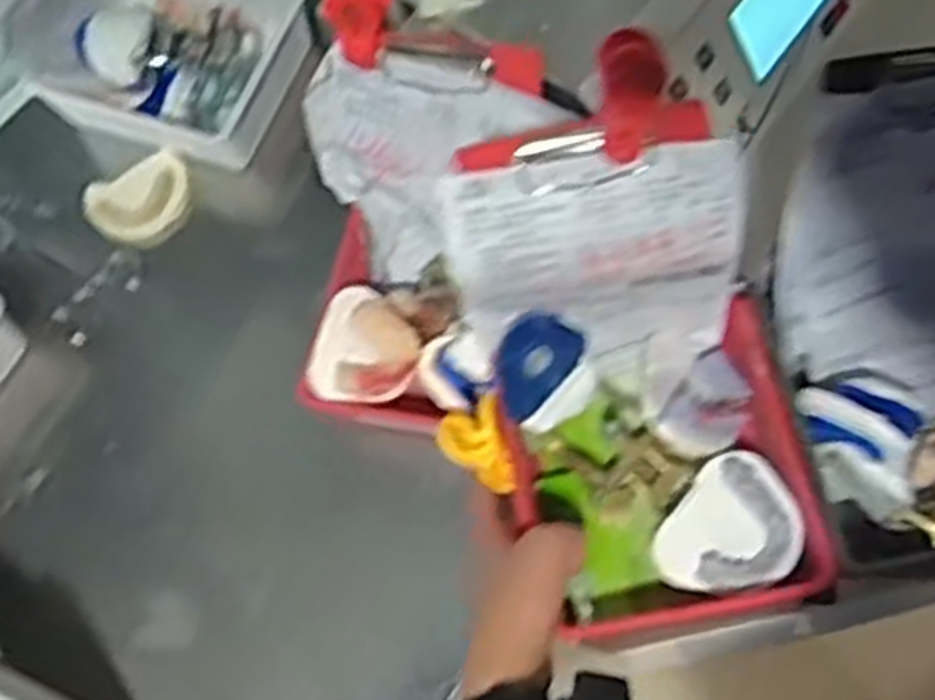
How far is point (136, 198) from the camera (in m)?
0.84
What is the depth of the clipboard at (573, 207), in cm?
56.0
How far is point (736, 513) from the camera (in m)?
0.57
